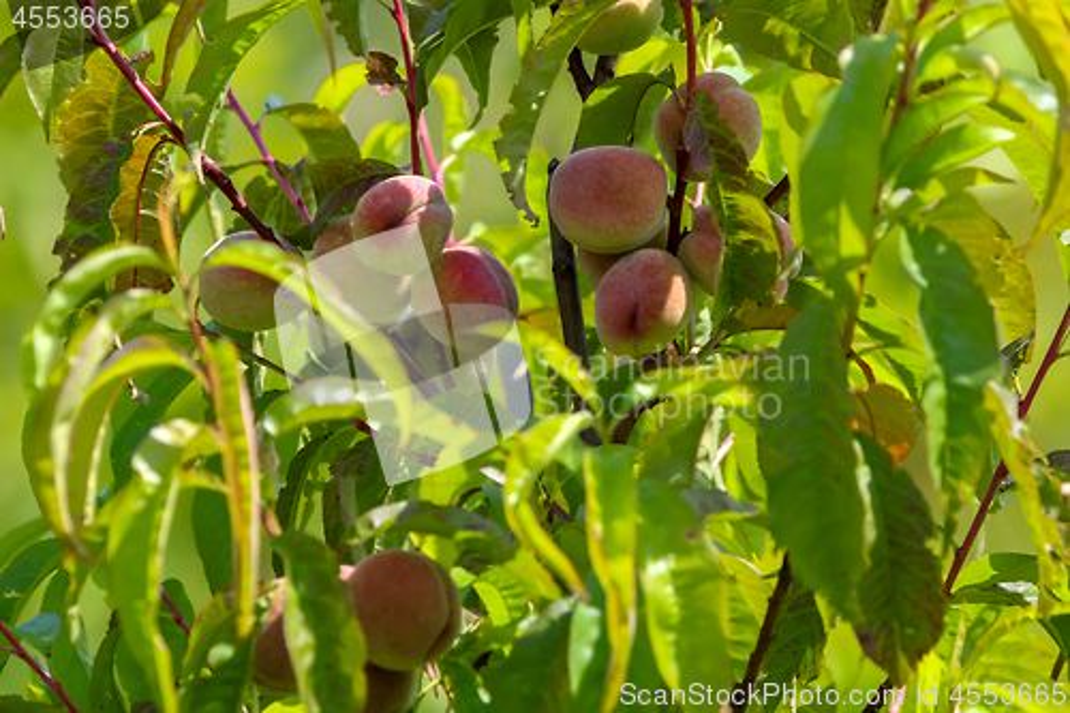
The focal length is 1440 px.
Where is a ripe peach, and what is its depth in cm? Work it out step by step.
Position in the image: (405, 609)
Endpoints: (381, 551), (426, 662)
Size in the image = √((426 − 381)² + (662 − 551)²) = 120 px
Real size ≈ 5.5 cm
Distance from the camera = focal length × real size / size in the image = 1440 × 5.5 / 120 = 66.0 cm
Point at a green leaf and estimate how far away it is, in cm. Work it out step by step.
Position in the image: (953, 362)
Endpoints: (938, 230), (946, 544)
Size in the image = √((946 − 938)² + (544 − 230)²) = 314 px
Real size ≈ 12.3 cm
Distance from the camera = focal length × real size / size in the image = 1440 × 12.3 / 314 = 56.4 cm
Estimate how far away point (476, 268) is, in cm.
78.7
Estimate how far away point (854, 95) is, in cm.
55.6
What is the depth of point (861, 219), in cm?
55.4
